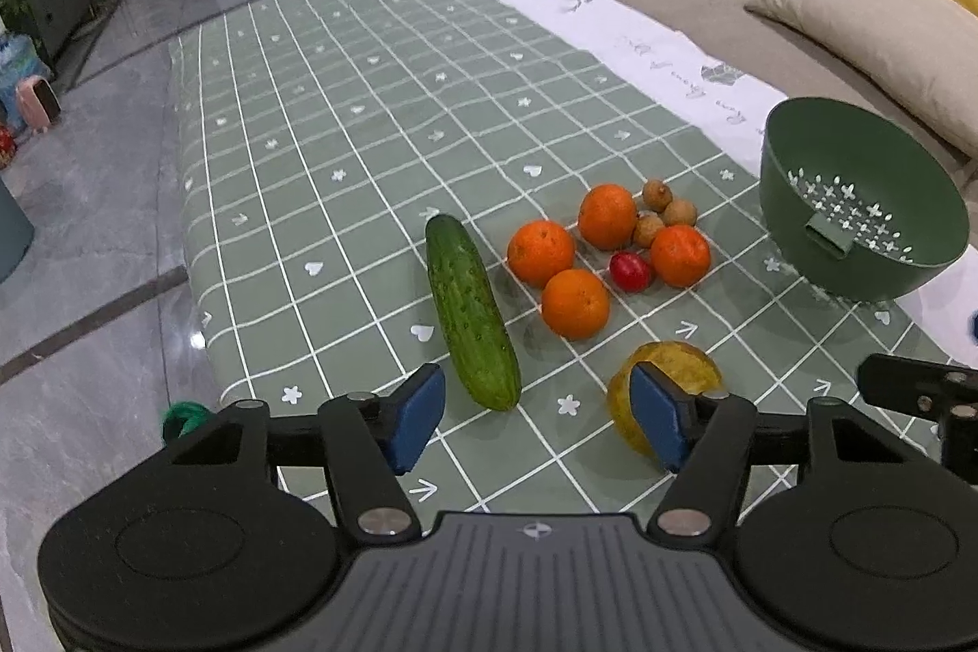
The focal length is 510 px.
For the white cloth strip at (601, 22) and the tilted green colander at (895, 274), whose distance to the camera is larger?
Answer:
white cloth strip
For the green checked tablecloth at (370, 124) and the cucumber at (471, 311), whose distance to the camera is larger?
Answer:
green checked tablecloth
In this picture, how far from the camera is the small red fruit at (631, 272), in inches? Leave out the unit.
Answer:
13.4
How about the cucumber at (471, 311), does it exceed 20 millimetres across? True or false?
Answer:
True
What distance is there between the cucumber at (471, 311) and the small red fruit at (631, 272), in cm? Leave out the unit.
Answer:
11.2
